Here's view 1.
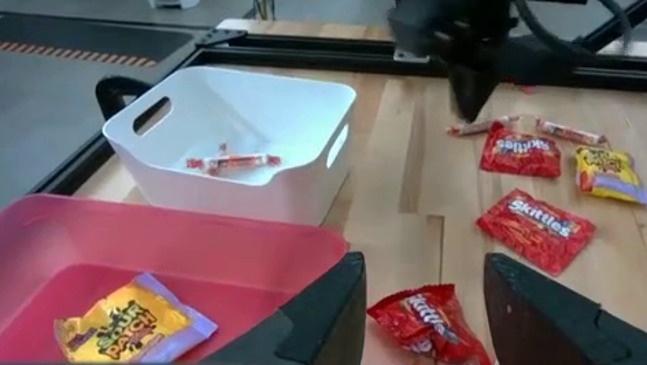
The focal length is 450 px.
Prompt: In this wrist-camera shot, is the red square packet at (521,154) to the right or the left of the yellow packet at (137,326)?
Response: right

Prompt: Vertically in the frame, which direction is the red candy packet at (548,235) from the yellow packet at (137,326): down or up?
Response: up

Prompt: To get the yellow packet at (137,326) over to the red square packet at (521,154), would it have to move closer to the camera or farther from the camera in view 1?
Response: farther

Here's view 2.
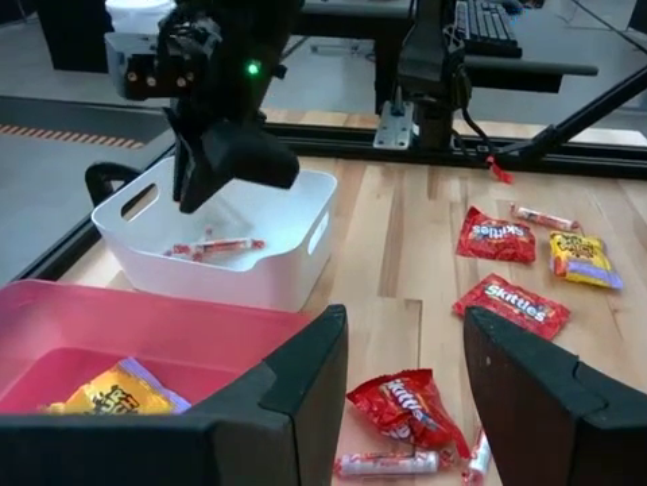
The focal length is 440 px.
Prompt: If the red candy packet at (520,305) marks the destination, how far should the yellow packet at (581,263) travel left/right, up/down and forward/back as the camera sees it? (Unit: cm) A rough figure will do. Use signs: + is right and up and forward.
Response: -7, -4, -4

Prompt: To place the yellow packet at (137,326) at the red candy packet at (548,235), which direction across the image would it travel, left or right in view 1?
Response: right

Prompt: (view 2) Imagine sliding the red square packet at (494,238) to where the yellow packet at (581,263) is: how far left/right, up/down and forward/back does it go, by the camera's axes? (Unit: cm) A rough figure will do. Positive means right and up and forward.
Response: +8, -3, -4

